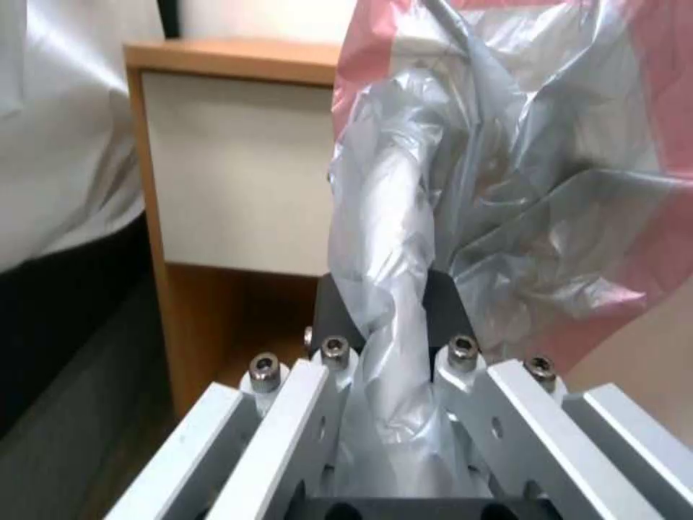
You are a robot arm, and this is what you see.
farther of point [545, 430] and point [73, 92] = point [73, 92]
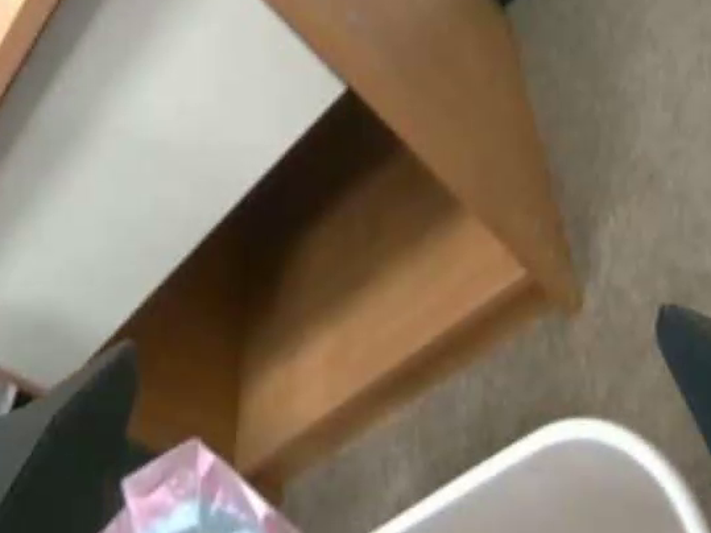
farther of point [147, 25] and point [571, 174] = point [571, 174]
